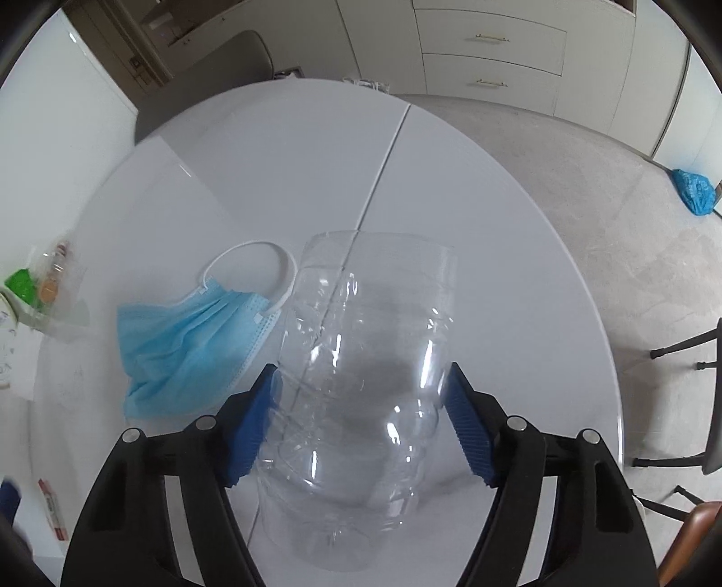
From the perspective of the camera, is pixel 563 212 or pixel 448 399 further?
pixel 563 212

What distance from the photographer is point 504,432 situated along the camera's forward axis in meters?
0.070

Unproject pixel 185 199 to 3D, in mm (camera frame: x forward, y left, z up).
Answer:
(245, 190, 107)

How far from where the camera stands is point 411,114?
20.7cm

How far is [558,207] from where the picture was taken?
91.9 cm

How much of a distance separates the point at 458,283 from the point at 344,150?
0.144 m

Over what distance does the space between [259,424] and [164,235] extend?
245 millimetres

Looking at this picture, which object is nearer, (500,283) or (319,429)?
(319,429)

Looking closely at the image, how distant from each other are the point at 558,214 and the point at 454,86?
97.4 cm

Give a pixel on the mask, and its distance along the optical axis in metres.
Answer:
(190, 348), 0.142 metres

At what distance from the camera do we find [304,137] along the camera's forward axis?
0.746ft

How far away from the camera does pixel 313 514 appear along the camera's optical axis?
0.104 metres

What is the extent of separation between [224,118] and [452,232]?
378 millimetres

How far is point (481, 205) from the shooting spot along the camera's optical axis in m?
0.157

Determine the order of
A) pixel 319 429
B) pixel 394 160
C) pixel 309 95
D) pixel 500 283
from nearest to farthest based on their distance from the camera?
1. pixel 319 429
2. pixel 500 283
3. pixel 394 160
4. pixel 309 95

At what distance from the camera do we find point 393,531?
10.2cm

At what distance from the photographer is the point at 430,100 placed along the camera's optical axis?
4.398 feet

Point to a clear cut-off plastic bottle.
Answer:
(361, 375)

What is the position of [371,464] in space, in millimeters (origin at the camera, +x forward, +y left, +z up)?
(110, -5, -74)

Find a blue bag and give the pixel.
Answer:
(695,190)
